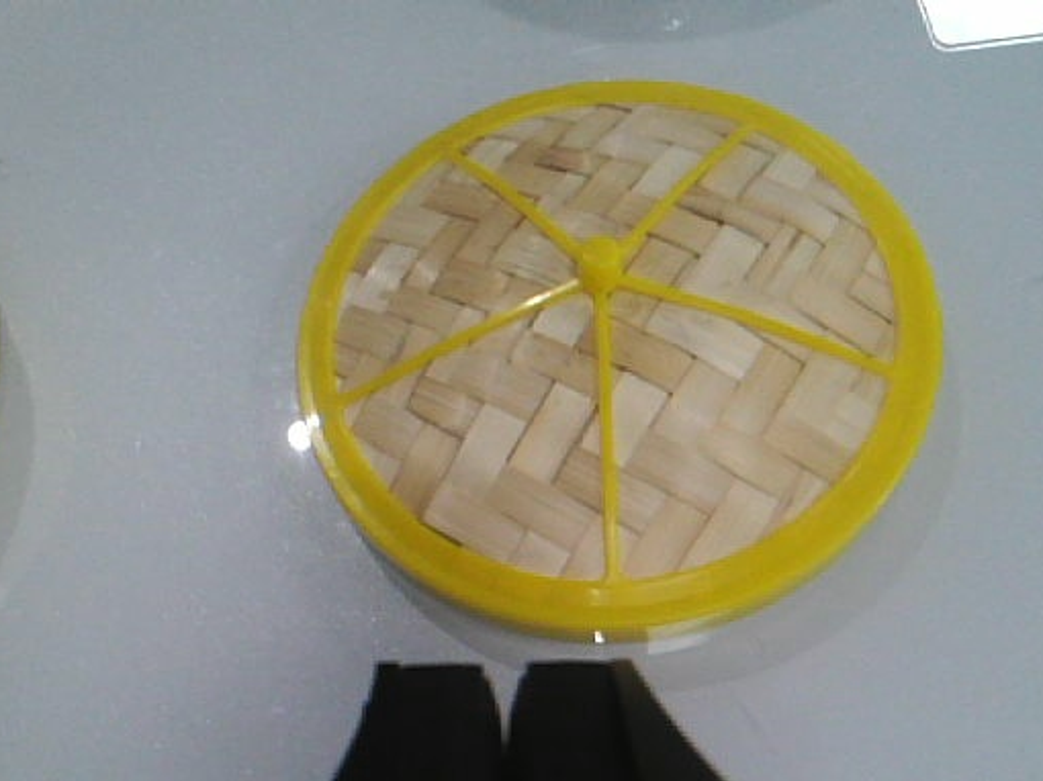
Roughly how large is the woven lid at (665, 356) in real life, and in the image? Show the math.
Actual size: about 21.3 cm
Edges: (301, 376), (936, 342)
Size in pixels = sqrt((936 - 301)^2 + (376 - 342)^2) = 636 px
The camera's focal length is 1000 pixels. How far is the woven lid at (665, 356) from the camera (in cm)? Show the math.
Depth = focal length * actual size / size in pixels = 1000 * 21.3 / 636 = 33.5 cm
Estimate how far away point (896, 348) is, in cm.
32.9
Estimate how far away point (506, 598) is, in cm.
31.0
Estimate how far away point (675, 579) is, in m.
0.303
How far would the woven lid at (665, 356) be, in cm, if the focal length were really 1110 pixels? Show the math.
Depth = focal length * actual size / size in pixels = 1110 * 21.3 / 636 = 37.2 cm
